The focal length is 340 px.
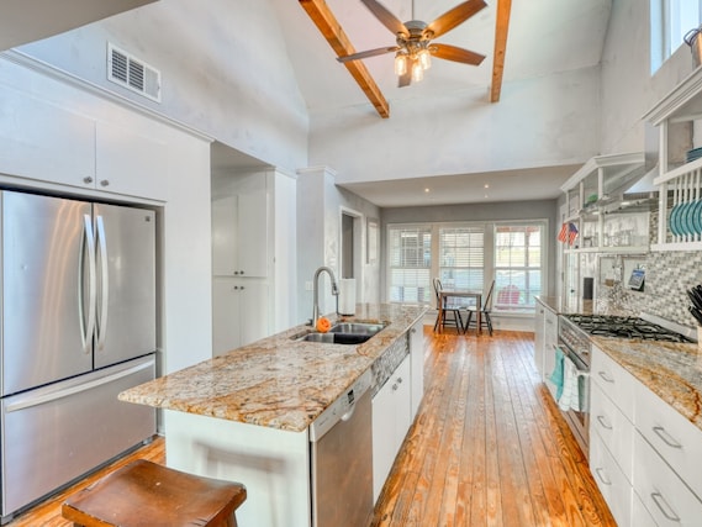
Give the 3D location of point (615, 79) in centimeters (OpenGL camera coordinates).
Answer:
(261, 181, -329)

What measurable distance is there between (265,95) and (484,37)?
2508mm

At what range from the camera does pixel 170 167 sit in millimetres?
2680

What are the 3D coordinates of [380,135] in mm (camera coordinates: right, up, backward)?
(406, 1720, -4604)

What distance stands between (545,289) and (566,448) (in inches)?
172

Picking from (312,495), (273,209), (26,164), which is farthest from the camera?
(273,209)

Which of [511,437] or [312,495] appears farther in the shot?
[511,437]

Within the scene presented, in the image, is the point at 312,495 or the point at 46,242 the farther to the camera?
the point at 46,242

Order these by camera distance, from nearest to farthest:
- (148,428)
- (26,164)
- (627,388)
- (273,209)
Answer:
1. (627,388)
2. (26,164)
3. (148,428)
4. (273,209)

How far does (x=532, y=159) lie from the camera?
3.94m

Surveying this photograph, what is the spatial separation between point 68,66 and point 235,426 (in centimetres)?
229

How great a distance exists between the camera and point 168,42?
274cm

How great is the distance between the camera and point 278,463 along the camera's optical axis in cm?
117

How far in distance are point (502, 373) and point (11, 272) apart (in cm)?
432

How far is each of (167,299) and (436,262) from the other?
532 cm

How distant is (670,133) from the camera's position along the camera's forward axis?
80.6 inches

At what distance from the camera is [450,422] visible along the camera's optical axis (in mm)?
2838

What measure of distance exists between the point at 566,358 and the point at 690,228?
123 centimetres

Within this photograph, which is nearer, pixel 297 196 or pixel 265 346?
pixel 265 346

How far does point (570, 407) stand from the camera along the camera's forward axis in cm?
233

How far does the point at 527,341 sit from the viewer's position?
18.1ft

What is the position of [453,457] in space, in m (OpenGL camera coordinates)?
(0.71, -1.34, -2.36)

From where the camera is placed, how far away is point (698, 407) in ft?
3.49
